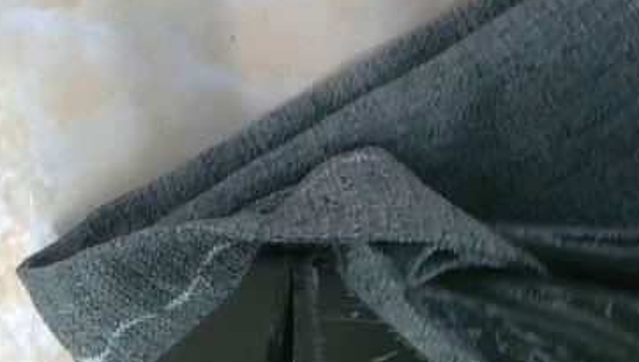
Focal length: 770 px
* **the spot at column 320, row 308 distance to camera:** 10.2 cm
* **the spot at column 172, row 126 camera distance:** 15.6 cm
* **viewer distance to the spot at column 472, row 53:** 14.3 cm
* **the spot at column 246, row 309-to-spot at column 406, row 228 depth gap:** 3.2 cm
* **the spot at column 82, row 343 depth estimate:** 16.1 cm
* **distance from camera to the spot at column 539, row 129:** 14.6 cm
* **range the spot at column 82, row 343 to the spot at column 246, row 309:** 7.4 cm
